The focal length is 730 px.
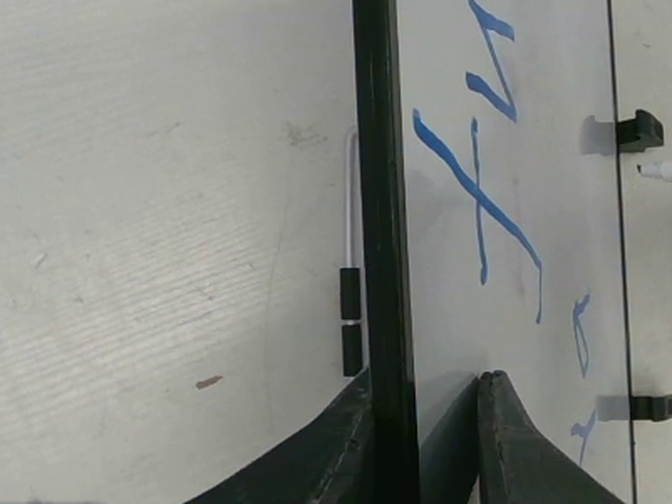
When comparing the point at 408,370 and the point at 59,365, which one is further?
the point at 59,365

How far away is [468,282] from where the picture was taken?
0.464 feet

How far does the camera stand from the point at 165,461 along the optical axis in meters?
0.352

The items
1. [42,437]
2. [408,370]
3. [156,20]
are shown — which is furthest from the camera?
[156,20]

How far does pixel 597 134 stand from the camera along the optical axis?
317 millimetres

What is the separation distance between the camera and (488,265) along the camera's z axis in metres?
0.153

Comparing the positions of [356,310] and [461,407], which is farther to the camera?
[356,310]

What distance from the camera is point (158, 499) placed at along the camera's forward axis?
350mm

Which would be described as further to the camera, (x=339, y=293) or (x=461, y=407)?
(x=339, y=293)

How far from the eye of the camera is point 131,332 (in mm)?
357

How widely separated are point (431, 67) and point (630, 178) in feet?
0.999

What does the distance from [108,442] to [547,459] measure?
0.298 meters

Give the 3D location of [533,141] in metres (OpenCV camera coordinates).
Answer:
(0.056, -0.031, 0.201)

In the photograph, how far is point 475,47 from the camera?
15.6 cm

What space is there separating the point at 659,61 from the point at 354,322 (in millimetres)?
234

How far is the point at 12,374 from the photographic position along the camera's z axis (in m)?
0.348

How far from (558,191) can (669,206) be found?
20.7cm

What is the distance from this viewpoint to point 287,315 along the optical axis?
366 mm

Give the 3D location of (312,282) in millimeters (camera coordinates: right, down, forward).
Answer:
(-10, 15, 369)

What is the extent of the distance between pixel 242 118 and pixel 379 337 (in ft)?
0.909

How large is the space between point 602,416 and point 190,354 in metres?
0.194

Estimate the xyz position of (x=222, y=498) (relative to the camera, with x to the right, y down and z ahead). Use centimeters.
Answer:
(-1.3, 2.8, 8.3)

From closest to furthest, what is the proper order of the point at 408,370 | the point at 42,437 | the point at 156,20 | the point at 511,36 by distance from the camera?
the point at 408,370, the point at 511,36, the point at 42,437, the point at 156,20
